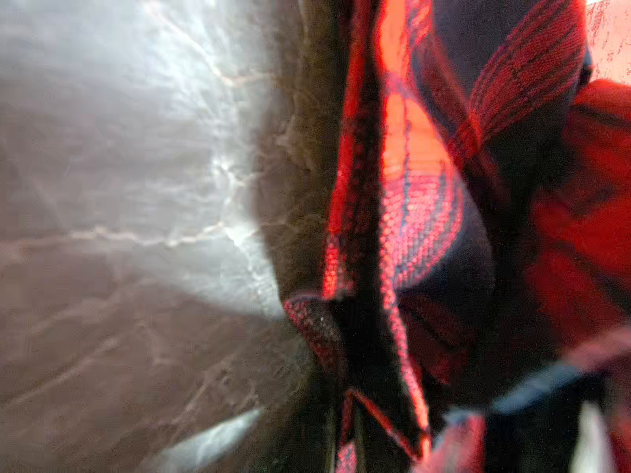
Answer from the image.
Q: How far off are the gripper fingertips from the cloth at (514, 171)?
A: The cloth at (514, 171) lies roughly 9.7cm from the fingertips.
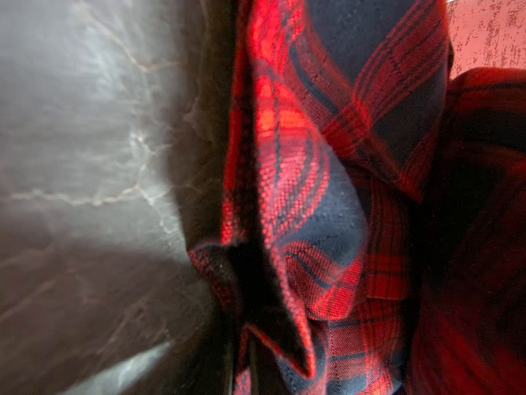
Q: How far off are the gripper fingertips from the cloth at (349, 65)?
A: The cloth at (349, 65) lies roughly 10.6cm from the fingertips.
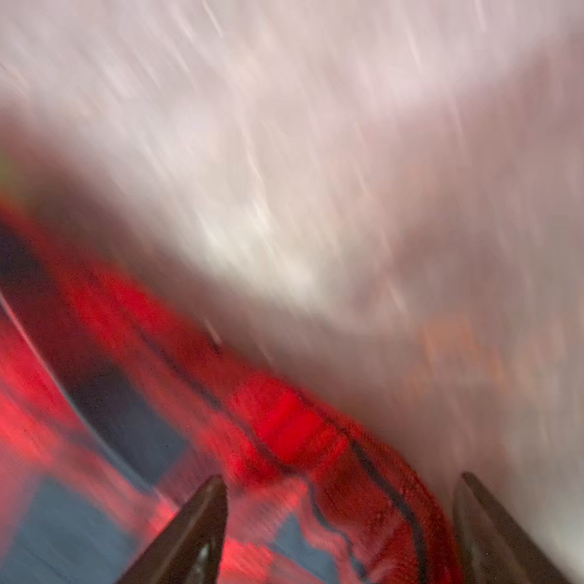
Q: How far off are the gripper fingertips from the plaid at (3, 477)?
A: The plaid at (3, 477) lies roughly 16.2cm from the fingertips.
